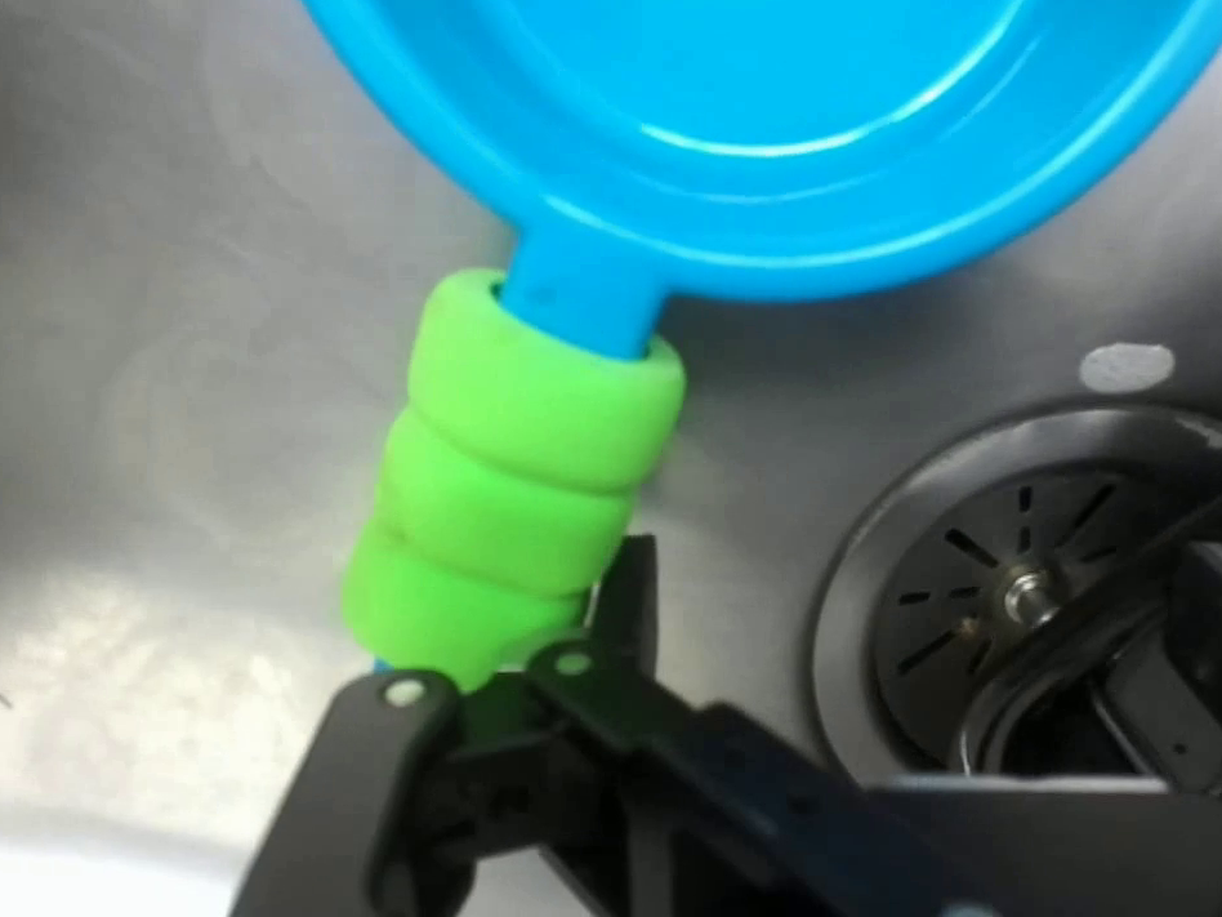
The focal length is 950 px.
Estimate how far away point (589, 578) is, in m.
0.14
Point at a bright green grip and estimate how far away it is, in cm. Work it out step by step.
Position in the image: (535, 424)
Opposite edges: (387, 443), (619, 541)
Span in pixels = √((619 − 387)² + (541 − 443)²) = 252 px
Physical span ≈ 3.5 cm
Depth = focal length × physical span / span in pixels = 950 × 3.5 / 252 = 13.2 cm
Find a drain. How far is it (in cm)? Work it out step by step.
Position in the image: (1017, 515)
Opposite edges: (819, 717), (1155, 407)
Span in pixels = √((1155 − 819)² + (717 − 407)²) = 457 px
Physical span ≈ 8.9 cm
Depth = focal length × physical span / span in pixels = 950 × 8.9 / 457 = 18.5 cm
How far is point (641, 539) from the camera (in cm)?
15.0
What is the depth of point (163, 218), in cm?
14.8
